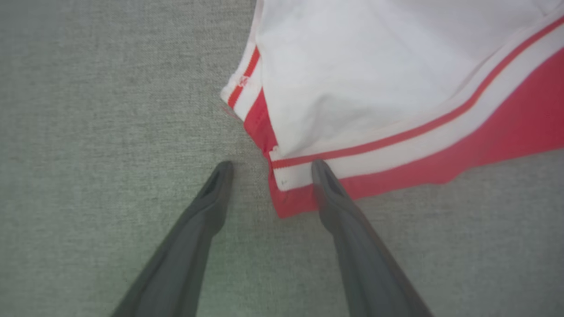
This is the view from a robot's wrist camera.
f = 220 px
the spot at (179, 132) depth value: 103 millimeters
the spot at (365, 85) depth value: 96 millimeters
the spot at (277, 33) depth value: 100 millimeters
